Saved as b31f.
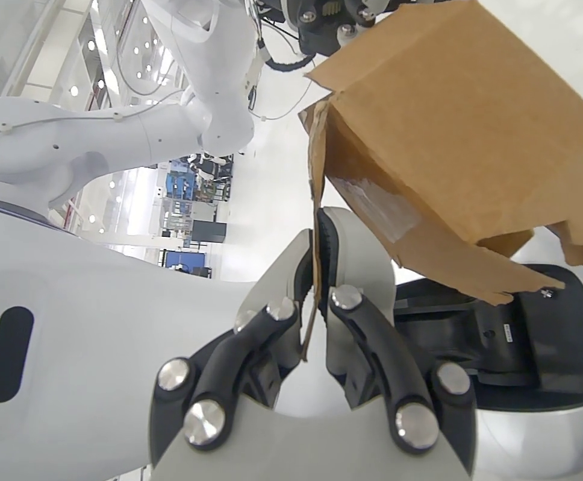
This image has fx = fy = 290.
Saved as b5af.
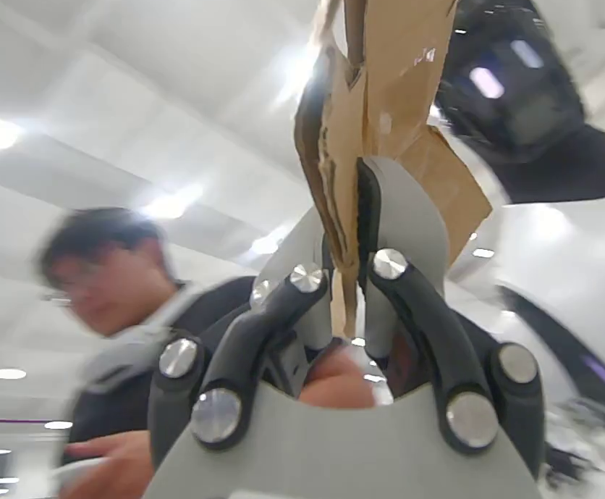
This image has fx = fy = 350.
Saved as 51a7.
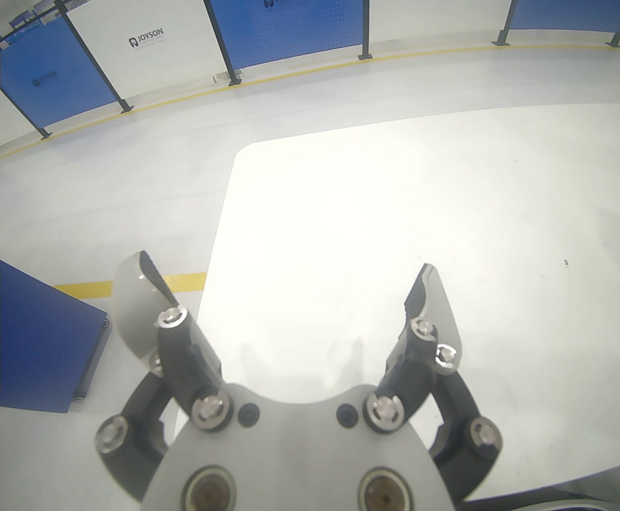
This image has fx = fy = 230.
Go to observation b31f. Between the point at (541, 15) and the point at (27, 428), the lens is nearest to the point at (27, 428).
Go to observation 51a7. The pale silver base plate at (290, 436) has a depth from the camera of 5.6 cm.
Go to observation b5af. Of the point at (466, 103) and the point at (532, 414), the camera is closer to the point at (532, 414).
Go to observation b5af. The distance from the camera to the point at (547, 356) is 32.8 cm.
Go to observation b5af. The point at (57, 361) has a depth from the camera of 475.3 cm.
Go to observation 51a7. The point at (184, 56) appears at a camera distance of 238.4 cm.
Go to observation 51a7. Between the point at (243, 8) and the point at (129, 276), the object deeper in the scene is the point at (243, 8).
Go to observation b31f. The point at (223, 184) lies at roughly 565.0 cm from the camera.
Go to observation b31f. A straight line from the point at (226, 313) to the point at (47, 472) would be 20.5 cm long.
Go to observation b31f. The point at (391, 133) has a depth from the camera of 10.2 cm.
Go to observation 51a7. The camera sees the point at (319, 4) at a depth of 204.8 cm.
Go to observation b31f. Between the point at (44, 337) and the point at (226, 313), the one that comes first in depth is the point at (44, 337).
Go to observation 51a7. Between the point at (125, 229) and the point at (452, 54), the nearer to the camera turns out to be the point at (125, 229).
